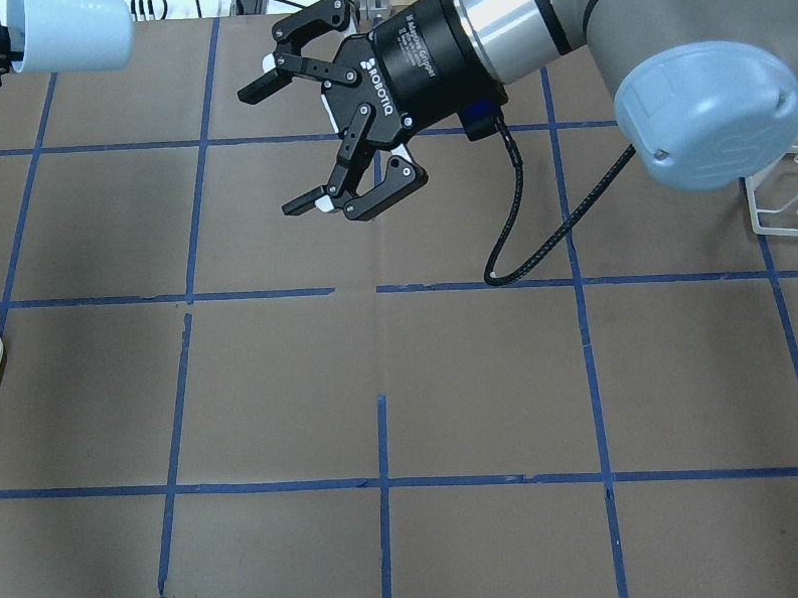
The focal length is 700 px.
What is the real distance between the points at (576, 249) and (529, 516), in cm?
34.0
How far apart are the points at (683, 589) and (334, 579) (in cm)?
36.1
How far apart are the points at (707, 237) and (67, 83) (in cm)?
92.5
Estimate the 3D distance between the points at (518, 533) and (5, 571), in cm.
56.1
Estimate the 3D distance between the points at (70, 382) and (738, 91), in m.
0.78
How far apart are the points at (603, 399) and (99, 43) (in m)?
0.63
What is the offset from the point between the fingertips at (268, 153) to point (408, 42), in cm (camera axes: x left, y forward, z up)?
-9.8, -8.7, 5.0
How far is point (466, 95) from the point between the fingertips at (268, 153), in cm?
15.7
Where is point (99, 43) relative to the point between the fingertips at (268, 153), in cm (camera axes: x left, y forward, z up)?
13.8, 3.3, 9.4
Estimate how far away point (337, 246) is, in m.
0.91
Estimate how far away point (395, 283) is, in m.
0.89
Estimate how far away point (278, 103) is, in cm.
101.9
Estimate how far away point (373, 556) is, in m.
0.76
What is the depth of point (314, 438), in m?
0.81
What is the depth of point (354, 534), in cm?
76.6
